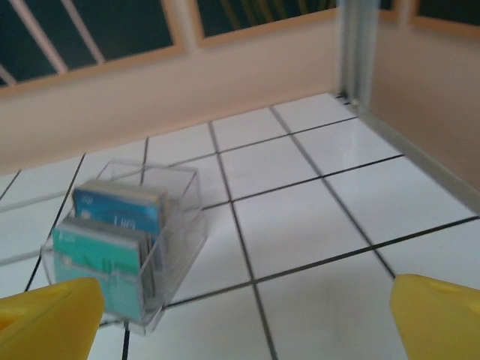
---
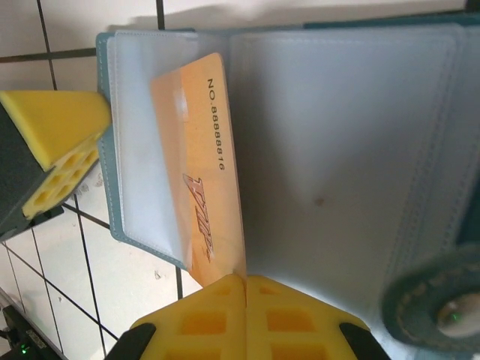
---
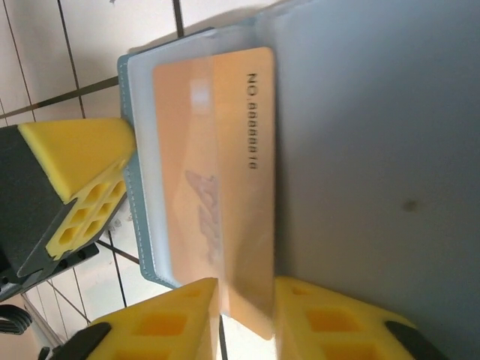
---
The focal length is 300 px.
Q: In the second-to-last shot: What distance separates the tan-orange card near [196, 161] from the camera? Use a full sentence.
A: The tan-orange card near [196, 161] sits 10cm from the camera.
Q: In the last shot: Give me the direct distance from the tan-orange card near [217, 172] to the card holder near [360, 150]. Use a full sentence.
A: A straight line from the tan-orange card near [217, 172] to the card holder near [360, 150] would be 4cm long.
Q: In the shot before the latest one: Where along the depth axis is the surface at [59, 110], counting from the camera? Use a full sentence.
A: Along the camera's viewing axis, the surface at [59, 110] is 12cm out.
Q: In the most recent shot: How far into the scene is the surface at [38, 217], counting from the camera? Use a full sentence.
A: The camera depth at the surface at [38, 217] is 11cm.
